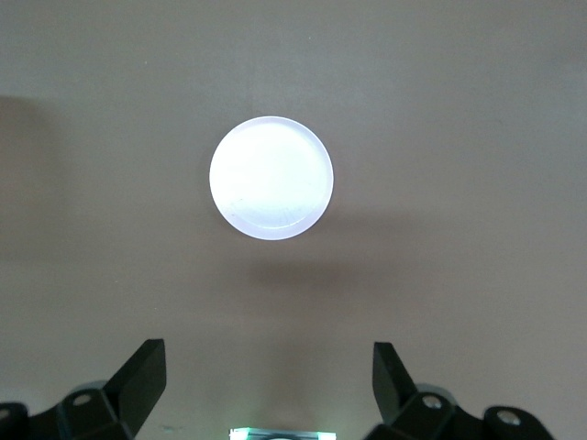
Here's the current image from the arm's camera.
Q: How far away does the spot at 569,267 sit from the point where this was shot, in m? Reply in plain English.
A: The range from the camera to the spot at 569,267 is 0.570 meters.
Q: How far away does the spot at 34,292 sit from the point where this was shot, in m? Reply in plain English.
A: The range from the camera to the spot at 34,292 is 0.595 meters.
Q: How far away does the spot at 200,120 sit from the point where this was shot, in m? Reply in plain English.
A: The range from the camera to the spot at 200,120 is 0.532 meters.
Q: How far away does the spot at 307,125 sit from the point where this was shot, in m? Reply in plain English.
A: The range from the camera to the spot at 307,125 is 0.531 meters.
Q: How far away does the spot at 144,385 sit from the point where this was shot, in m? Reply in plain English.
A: The range from the camera to the spot at 144,385 is 0.129 meters.
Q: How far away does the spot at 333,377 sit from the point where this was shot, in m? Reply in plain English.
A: The range from the camera to the spot at 333,377 is 0.621 meters.
